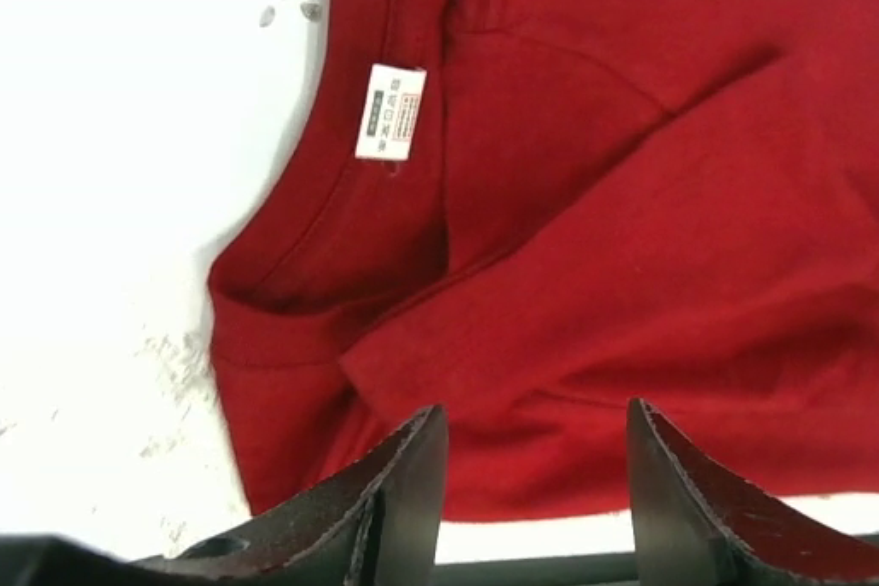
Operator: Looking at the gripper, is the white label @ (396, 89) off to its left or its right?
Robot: left
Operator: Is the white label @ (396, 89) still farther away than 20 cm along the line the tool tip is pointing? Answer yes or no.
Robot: No
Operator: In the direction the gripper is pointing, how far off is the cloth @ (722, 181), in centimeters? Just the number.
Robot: 12.0
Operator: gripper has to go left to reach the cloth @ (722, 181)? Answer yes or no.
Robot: No
